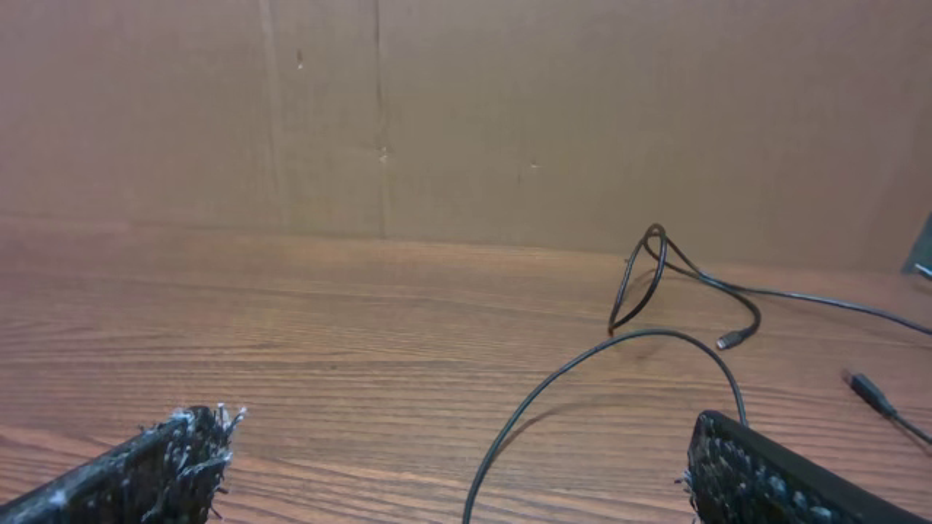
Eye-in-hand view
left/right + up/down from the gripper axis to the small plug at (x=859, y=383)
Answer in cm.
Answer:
32.0cm right; 17.7cm down
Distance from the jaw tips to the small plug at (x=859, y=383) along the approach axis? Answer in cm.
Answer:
23.3cm
